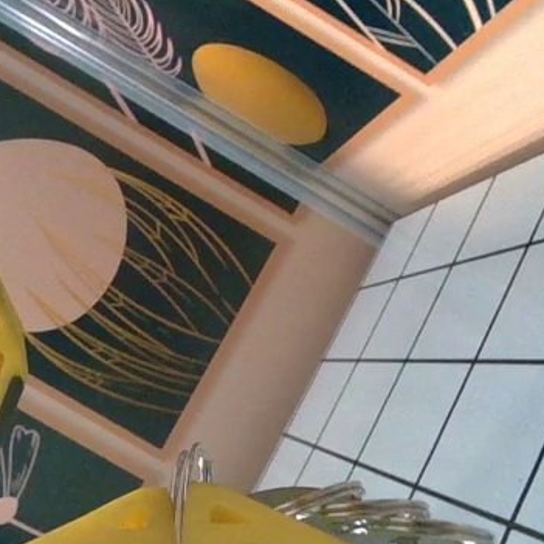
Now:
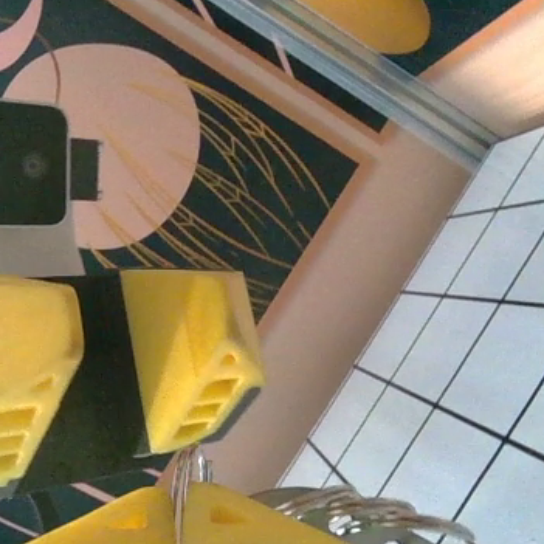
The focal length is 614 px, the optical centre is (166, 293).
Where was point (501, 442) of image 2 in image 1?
[412, 489]
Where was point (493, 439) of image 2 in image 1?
[405, 487]
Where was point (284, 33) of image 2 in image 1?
[200, 128]
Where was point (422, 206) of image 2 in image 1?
[336, 280]
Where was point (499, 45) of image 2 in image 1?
[386, 136]
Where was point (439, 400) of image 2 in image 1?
[358, 457]
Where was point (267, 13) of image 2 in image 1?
[184, 110]
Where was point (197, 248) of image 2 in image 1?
[128, 327]
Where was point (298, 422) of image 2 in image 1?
hidden
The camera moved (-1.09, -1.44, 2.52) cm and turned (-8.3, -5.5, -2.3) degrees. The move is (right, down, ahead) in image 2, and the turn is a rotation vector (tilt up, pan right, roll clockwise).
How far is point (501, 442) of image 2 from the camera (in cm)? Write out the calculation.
In image 1: (412, 489)
Lens distortion: small
Without the rotation = (412, 489) rotated by (8.3, 5.5, 2.3) degrees = (466, 412)
Disparity in x = 466 - 501 = -35 px
Pixels from centre = 466 - 166 = 300 px
Depth = (focal length · move right - pixels from centre · move ahead) / disparity = (614 · (-1.09) - 300 · 2.52) / (-35) = (-669.26 - 756) / (-35) = -1425.26 / (-35) = 40.7 cm
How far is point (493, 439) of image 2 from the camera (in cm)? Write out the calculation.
In image 1: (405, 487)
Lens distortion: small
Without the rotation = (405, 487) rotated by (8.3, 5.5, 2.3) degrees = (459, 409)
Disparity in x = 459 - 493 = -34 px
Pixels from centre = 459 - 166 = 293 px
Depth = (focal length · move right - pixels from centre · move ahead) / disparity = (614 · (-1.09) - 293 · 2.52) / (-34) = (-669.26 - 738.36) / (-34) = -1407.62 / (-34) = 41.4 cm
